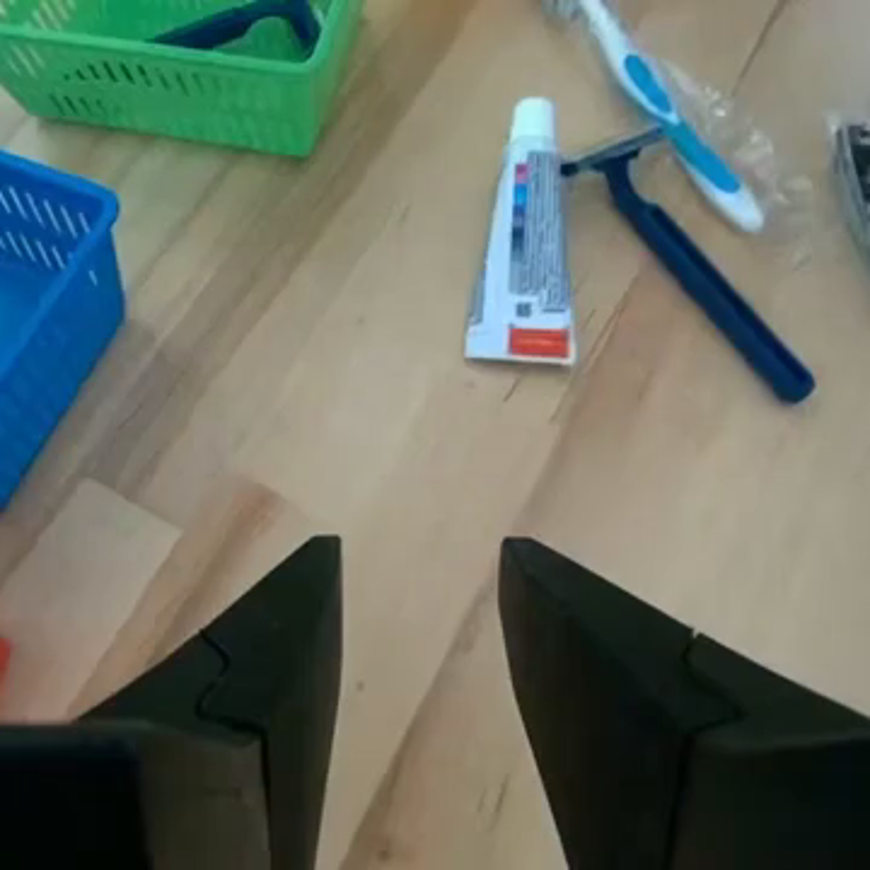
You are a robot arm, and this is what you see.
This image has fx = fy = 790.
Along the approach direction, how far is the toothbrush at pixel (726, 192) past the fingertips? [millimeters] 200 millimeters
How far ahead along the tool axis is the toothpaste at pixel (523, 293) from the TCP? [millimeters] 174 millimeters
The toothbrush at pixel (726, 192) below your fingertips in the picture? No
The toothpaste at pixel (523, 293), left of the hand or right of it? Right
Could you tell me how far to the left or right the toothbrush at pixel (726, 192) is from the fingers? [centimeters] Right by 12.4 centimeters
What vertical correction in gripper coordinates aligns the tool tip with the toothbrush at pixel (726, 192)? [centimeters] Up by 4.5 centimeters
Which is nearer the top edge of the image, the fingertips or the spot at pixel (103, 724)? The fingertips
